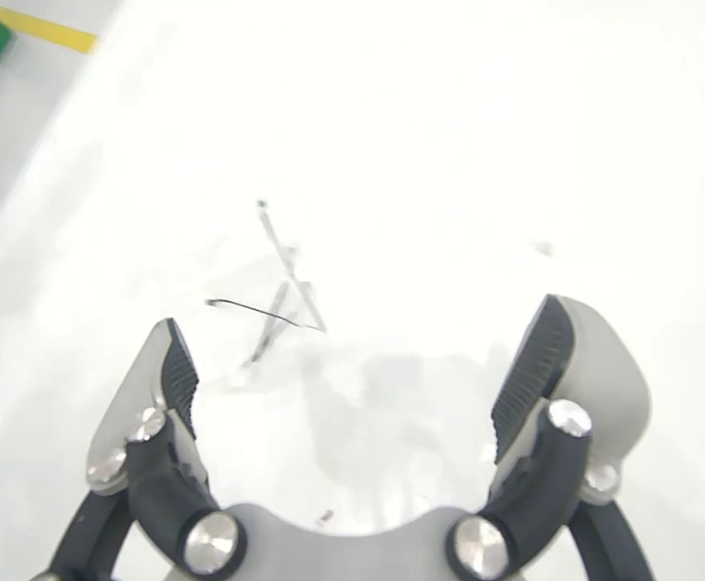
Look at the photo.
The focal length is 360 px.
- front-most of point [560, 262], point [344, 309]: point [560, 262]
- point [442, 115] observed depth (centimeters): 24.9
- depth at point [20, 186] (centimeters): 38.5
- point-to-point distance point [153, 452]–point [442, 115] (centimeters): 25.8
